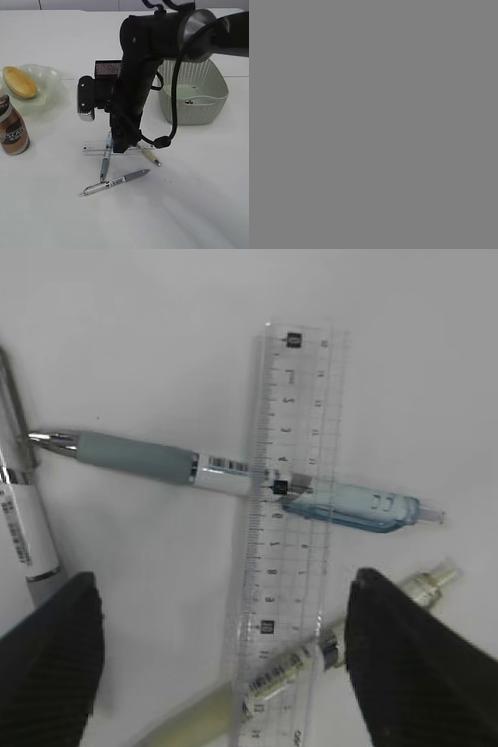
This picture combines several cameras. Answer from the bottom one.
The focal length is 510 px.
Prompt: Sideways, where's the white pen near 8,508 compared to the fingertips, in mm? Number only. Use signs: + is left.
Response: 69

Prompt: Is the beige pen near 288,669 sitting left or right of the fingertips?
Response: right

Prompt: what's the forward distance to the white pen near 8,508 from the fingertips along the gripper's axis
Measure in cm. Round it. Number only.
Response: 5

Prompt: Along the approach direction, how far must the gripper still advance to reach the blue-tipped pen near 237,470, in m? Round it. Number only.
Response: 0.06

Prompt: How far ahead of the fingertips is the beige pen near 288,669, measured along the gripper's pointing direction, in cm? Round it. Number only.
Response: 4

